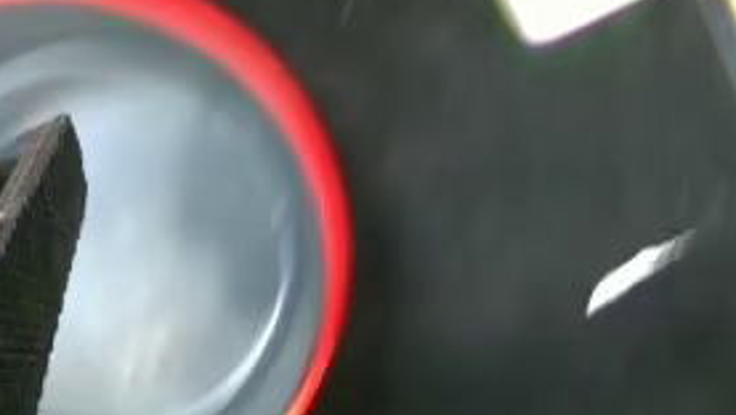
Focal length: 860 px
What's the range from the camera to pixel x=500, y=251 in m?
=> ~0.289 meters
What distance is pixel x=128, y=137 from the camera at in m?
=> ~0.272 meters
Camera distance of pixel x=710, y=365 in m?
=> ~0.301 meters
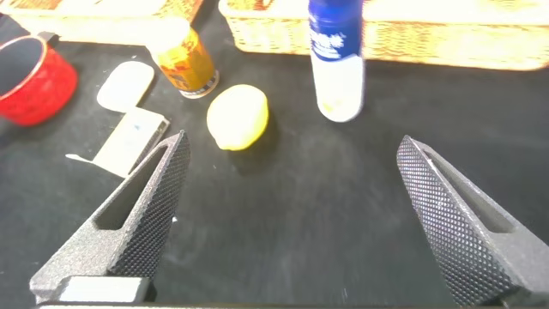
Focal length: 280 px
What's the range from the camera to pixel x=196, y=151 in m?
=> ~0.370 meters
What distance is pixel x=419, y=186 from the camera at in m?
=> ~0.112 meters
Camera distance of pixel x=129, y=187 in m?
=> ~0.096 meters
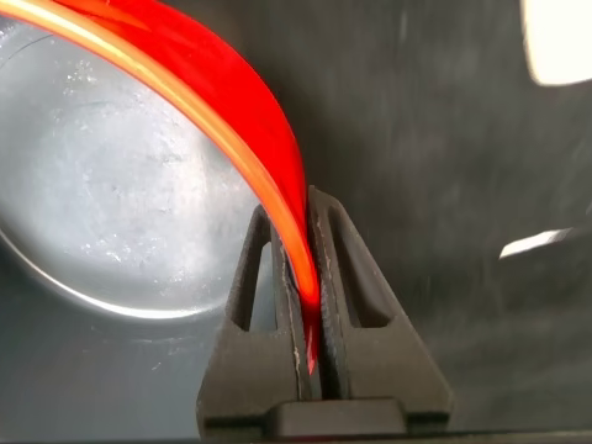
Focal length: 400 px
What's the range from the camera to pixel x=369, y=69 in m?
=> ~0.183 meters
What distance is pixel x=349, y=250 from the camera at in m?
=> ~0.095 meters
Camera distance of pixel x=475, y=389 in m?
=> ~0.256 meters
